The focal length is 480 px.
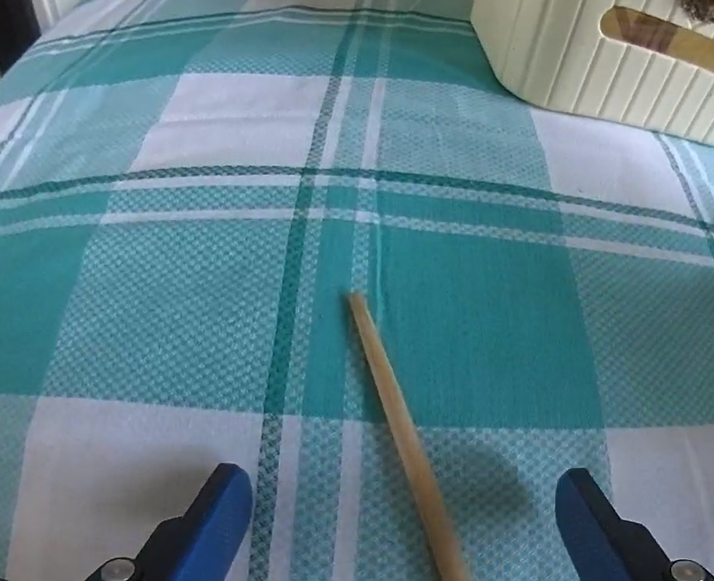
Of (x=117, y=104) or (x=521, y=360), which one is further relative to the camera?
(x=117, y=104)

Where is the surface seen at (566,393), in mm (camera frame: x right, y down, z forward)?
(63, 30, 132)

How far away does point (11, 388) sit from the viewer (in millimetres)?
129

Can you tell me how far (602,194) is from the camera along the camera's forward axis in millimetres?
185

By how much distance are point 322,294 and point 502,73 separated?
161mm

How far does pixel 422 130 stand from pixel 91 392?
164 mm

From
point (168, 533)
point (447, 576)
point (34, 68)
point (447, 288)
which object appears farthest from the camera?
point (34, 68)

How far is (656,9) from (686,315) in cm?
14.1

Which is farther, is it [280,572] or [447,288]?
[447,288]

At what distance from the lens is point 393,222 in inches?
6.65

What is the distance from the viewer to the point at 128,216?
6.70 inches

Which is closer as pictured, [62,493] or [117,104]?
[62,493]

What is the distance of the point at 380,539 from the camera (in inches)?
4.28

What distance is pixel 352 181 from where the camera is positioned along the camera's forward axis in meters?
0.180

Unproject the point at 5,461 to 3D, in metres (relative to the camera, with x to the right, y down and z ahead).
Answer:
(-0.113, 0.049, 0.115)

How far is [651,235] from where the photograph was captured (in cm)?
17.3

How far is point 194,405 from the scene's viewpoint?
129 millimetres

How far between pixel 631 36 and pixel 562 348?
0.157 m

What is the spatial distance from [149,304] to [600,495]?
141mm

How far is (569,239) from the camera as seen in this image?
6.65 inches

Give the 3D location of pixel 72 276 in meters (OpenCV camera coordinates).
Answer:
(-0.104, -0.008, 0.154)

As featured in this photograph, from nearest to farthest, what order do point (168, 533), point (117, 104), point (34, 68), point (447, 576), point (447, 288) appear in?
point (168, 533)
point (447, 576)
point (447, 288)
point (117, 104)
point (34, 68)

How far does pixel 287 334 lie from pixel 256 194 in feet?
0.204
